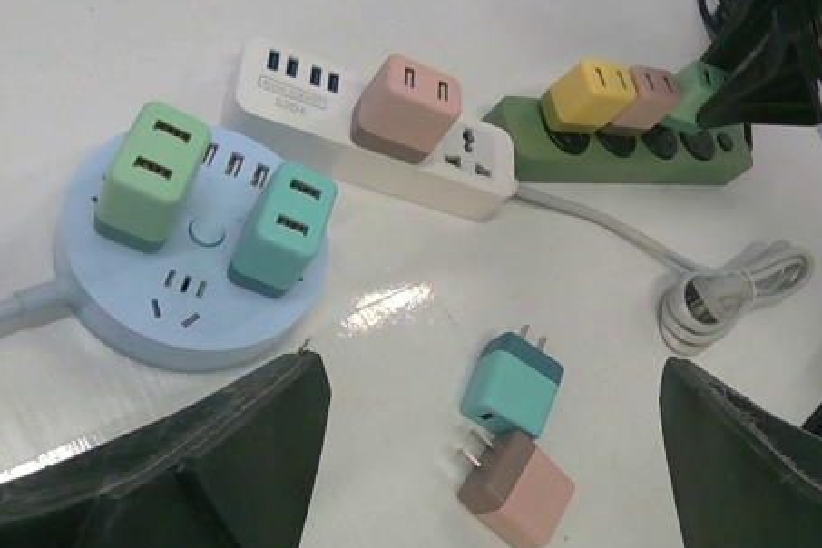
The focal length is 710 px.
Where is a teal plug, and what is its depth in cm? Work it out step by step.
Position in the image: (512, 391)
Edge pixels: (496, 432), (529, 343)
Apparent size = sqrt((529 - 496)**2 + (432 - 343)**2) = 95 px
True size ~ 4.9 cm
Distance from the camera = focal length * true size / apparent size = 710 * 4.9 / 95 = 36.6 cm
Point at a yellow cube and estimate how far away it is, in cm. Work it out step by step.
Position in the image: (581, 104)
Edge pixels: (550, 128), (624, 67)
Apparent size = sqrt((624 - 550)**2 + (128 - 67)**2) = 96 px
True size ~ 5.8 cm
Distance from the camera = focal length * true size / apparent size = 710 * 5.8 / 96 = 42.9 cm
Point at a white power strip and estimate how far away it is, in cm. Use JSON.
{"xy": [294, 104], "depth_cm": 34.6}
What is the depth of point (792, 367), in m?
0.55
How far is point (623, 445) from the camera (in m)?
0.42
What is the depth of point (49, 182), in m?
0.30
